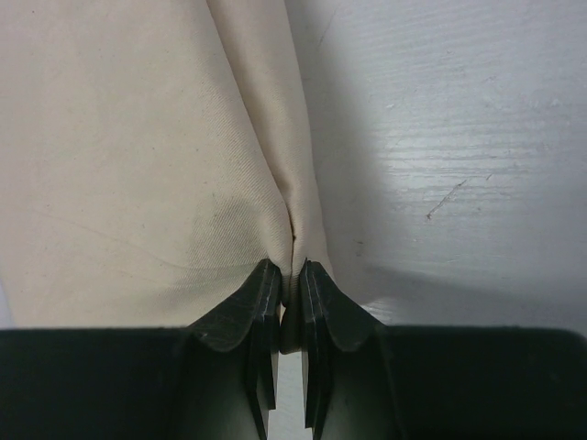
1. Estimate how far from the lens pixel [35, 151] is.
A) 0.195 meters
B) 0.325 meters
B
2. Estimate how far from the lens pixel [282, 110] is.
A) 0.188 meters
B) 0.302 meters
A
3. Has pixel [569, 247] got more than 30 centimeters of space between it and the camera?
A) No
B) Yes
A
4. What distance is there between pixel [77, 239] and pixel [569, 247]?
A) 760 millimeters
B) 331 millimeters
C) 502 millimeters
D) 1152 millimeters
B
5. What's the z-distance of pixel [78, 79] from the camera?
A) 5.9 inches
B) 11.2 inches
B
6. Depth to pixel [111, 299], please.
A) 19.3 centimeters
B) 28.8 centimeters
B
